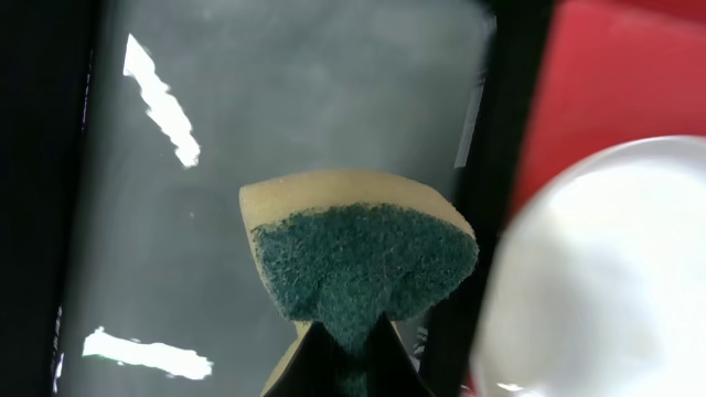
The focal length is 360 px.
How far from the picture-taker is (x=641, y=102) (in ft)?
0.60

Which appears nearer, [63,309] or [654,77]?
[63,309]

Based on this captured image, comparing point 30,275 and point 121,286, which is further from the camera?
point 121,286

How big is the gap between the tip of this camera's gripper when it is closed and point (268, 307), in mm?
91

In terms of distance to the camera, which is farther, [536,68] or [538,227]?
[538,227]

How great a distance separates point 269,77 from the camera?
0.16 m

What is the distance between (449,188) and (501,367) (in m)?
0.10

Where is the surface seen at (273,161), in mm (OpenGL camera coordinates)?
(-38, 18, -167)

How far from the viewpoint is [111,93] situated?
156 mm

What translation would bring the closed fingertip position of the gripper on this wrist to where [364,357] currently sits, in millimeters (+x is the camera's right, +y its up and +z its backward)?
(3, -1, 18)

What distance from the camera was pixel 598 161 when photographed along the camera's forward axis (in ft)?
0.60

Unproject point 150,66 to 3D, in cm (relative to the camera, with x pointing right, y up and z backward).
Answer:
(-9.0, 5.9, -15.7)

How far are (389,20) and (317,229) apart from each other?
129 millimetres

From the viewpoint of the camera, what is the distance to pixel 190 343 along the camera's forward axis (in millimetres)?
172

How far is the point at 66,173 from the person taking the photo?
5.94 inches

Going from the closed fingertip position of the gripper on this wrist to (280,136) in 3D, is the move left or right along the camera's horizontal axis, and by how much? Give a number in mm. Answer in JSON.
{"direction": "left", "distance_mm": 33}

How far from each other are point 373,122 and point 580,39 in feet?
0.37

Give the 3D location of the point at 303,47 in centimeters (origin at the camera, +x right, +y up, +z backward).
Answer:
(-2.3, 6.9, -16.3)

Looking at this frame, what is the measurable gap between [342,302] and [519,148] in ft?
0.33

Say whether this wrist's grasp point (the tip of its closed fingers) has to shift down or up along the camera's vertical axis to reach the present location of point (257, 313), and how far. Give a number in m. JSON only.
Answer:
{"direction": "down", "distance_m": 0.022}

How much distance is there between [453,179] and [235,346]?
136 mm

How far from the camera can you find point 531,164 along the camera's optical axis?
0.18 meters

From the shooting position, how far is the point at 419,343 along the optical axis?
183 mm

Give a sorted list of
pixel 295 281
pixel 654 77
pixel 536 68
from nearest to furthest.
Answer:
pixel 295 281 < pixel 536 68 < pixel 654 77

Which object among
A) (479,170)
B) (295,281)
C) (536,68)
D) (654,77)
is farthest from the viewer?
(654,77)

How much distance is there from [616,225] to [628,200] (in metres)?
0.01

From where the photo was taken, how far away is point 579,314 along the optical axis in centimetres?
19.3
